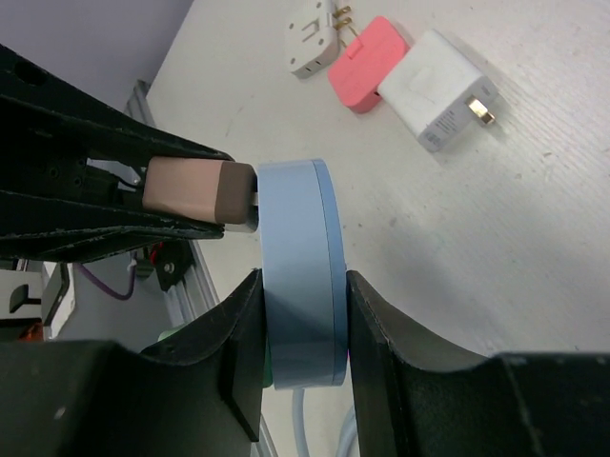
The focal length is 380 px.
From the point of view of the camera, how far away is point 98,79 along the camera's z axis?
2.040 ft

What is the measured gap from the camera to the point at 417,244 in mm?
261

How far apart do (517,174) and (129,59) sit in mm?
637

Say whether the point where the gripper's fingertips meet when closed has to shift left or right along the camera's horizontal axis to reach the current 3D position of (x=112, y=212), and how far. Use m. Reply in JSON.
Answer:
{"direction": "left", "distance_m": 0.075}

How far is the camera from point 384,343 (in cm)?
7.8

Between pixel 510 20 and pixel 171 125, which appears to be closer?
pixel 510 20

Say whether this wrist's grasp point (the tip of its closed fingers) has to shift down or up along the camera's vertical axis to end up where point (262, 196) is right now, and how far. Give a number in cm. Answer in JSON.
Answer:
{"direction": "up", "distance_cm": 3.1}

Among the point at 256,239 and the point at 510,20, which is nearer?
the point at 510,20

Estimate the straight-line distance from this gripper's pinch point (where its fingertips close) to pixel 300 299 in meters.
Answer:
0.026

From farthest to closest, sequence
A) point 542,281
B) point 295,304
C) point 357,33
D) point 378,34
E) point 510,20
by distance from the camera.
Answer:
point 357,33 → point 378,34 → point 510,20 → point 542,281 → point 295,304

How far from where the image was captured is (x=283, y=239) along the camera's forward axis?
0.412ft

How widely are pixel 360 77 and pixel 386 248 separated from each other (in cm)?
13.7

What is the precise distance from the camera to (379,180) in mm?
290

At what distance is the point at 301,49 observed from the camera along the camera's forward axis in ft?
1.142

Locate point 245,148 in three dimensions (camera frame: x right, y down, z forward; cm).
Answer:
(-7.5, -9.6, 41.6)

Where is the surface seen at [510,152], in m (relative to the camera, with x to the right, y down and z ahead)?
(0.121, -0.050, 0.228)

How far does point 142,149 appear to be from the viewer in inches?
6.09

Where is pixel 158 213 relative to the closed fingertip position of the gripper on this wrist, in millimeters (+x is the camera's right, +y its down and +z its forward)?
(-62, -26, 5)

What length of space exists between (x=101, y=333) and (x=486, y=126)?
65.1 cm

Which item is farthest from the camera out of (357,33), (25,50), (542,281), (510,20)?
(25,50)

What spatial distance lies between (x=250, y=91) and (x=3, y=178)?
31.8 centimetres

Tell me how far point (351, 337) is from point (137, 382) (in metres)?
0.095

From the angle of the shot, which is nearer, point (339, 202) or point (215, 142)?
point (339, 202)

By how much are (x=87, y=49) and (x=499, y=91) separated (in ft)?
2.028

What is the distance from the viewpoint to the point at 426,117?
0.771 ft

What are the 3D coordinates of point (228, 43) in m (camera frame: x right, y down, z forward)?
(-0.107, -0.243, 0.473)

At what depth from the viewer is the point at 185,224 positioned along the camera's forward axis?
0.156 metres
